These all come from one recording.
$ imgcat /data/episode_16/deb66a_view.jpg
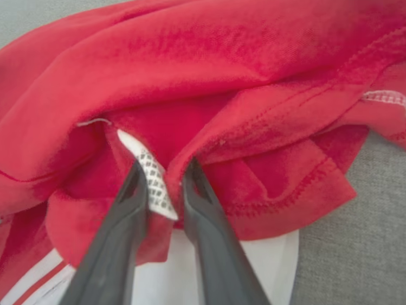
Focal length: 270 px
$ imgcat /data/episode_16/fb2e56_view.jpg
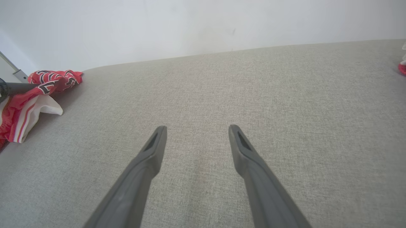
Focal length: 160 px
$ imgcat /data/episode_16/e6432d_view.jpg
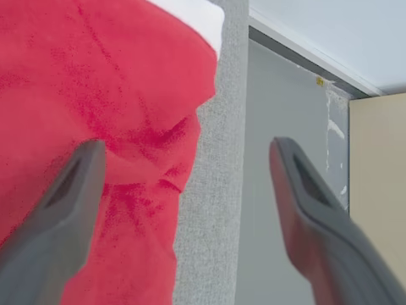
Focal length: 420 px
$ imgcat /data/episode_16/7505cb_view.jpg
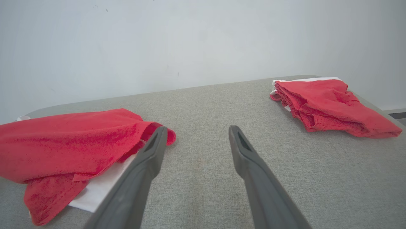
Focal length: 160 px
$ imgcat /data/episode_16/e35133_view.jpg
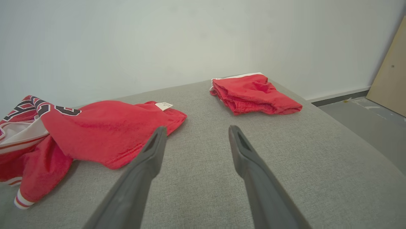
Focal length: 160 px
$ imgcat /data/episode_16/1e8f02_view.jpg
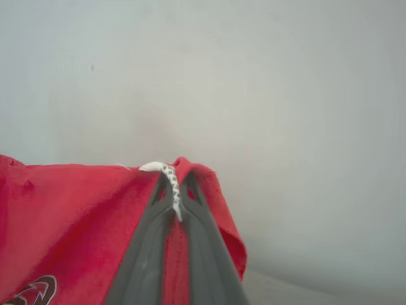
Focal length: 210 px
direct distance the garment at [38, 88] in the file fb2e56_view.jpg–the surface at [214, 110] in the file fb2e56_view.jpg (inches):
13.6
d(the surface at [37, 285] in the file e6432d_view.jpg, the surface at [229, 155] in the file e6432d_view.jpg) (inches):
6.7
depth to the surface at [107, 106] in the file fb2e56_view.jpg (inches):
11.2
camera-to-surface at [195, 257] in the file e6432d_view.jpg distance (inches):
8.0
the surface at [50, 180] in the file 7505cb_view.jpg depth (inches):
8.2
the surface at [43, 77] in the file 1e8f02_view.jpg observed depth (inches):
16.2
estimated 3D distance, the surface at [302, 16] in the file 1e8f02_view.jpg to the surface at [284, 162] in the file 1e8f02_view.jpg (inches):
7.7
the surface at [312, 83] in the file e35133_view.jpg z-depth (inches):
30.8
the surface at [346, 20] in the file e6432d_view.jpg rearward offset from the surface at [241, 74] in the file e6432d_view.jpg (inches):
16.1
